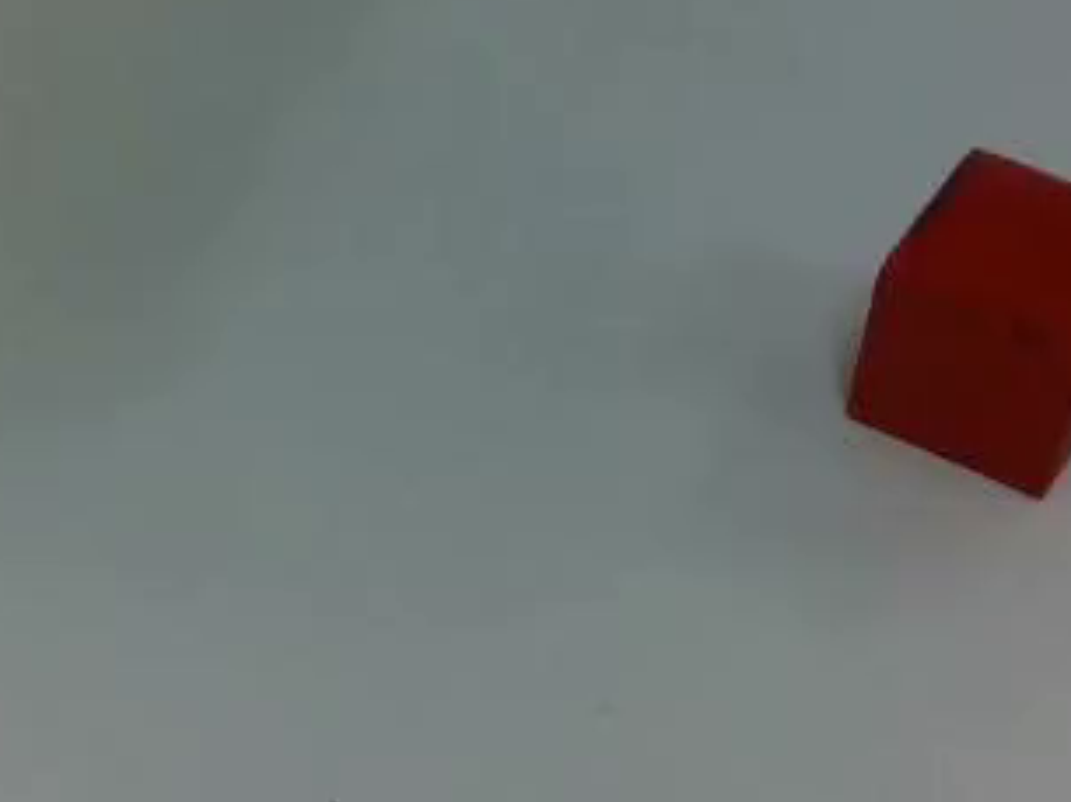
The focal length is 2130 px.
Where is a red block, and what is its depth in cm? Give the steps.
Location: (1020, 281)
Endpoints: (944, 458), (1063, 181)
Size in the image = sqrt((1063 - 944)^2 + (458 - 181)^2) = 301 px
Real size ≈ 6.8 cm
Depth = focal length * real size / size in the image = 2130 * 6.8 / 301 = 48.1 cm
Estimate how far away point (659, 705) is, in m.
0.46
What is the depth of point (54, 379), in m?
0.54
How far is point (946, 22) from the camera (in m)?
0.61
